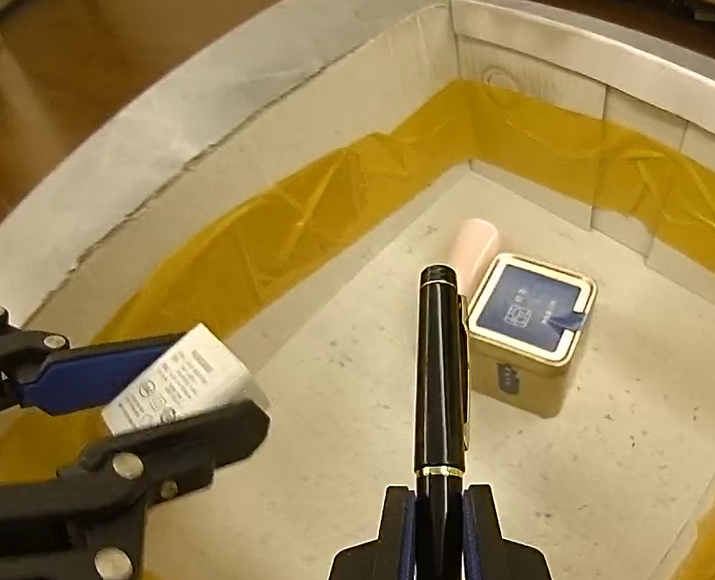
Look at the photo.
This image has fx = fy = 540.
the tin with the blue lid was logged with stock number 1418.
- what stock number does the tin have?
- the tin's stock number is 1418.
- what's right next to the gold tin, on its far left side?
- a pale pink rounded object
- Identify the one closer to the camera: the pen near (439, 397) or the surface at (712, 499).
- The pen near (439, 397)
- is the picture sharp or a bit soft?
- a bit soft and grainy
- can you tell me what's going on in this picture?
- a gripper holds a black pen over a bin lined with yellow-brown tape, with a gold and blue tin and a pink object inside, while another gripper on the left holds a small white block with printing on it.
- how far is the surface at (693, 18) from the pen near (439, 397) in real life
A rough figure will do.
- 1712 millimeters
- If you measured from the camera, would the surface at (432, 470) or the surface at (340, 519) be closer?
- The surface at (432, 470)
